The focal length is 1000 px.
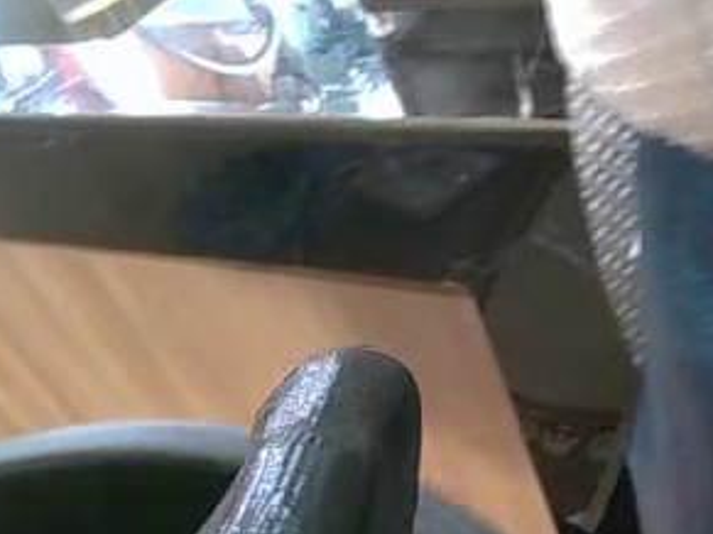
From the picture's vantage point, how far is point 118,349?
745mm

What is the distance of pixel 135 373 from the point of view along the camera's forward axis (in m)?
0.754

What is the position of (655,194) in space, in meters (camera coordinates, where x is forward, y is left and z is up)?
(0.265, -0.082, 0.020)

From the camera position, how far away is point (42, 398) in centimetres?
86.8

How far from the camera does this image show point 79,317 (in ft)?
2.462

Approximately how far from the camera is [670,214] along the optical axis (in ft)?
0.860

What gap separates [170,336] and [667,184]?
1.581 ft

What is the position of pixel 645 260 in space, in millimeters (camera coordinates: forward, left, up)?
(288, -86, 2)

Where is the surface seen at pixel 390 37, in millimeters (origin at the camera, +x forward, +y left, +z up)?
(489, -18, 110)

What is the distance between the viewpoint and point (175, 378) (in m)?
0.720

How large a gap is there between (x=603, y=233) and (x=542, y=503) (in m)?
0.273

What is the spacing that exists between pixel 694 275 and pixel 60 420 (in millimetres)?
706

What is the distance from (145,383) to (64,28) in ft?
1.532

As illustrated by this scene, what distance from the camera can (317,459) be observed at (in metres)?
0.076

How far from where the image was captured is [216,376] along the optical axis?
26.84 inches

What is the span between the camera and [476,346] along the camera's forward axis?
49.0cm

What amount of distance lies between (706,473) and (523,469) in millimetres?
241
